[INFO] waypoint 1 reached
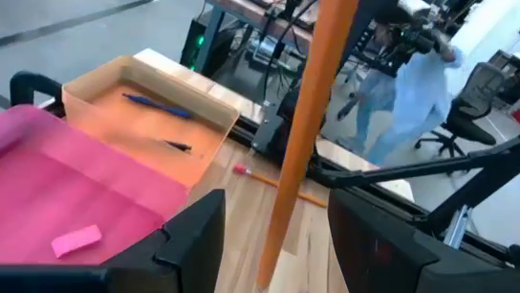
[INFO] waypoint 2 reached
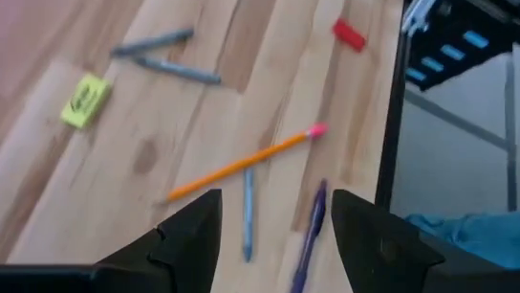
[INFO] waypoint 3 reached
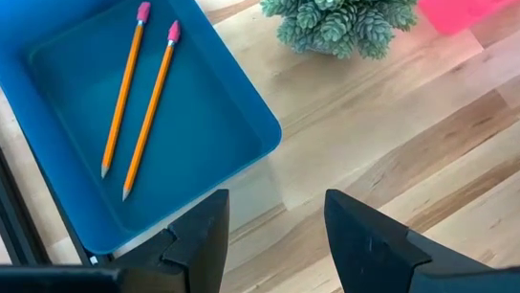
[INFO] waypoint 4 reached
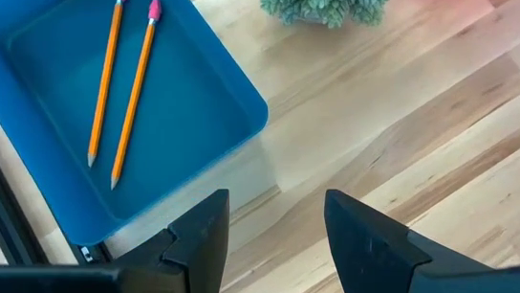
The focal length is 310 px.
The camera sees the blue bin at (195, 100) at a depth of 31.4 cm.
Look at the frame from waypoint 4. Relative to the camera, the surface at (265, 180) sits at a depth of 30.4 cm.
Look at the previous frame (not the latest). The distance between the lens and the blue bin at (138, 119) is 32.6 cm.
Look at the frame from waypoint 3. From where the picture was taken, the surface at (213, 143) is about 32.6 cm away.
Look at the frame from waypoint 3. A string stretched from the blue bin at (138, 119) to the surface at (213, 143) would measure 8.4 cm.
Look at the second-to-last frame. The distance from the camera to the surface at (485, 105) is 35.1 cm.
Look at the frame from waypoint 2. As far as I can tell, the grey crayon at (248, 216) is 29.5 cm from the camera.
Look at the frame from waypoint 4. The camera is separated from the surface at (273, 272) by 29.2 cm.
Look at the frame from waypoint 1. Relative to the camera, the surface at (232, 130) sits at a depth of 64.8 cm.
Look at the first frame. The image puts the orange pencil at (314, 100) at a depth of 7.6 cm.
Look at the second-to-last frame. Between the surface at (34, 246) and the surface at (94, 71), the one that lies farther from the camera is the surface at (94, 71).
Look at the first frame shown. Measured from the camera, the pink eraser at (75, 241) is 36.3 cm away.
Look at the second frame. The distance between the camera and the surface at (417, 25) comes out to 44.8 cm.
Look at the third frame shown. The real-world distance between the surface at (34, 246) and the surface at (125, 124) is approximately 14.4 cm.
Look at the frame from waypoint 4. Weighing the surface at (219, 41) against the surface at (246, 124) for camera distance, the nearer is the surface at (219, 41).
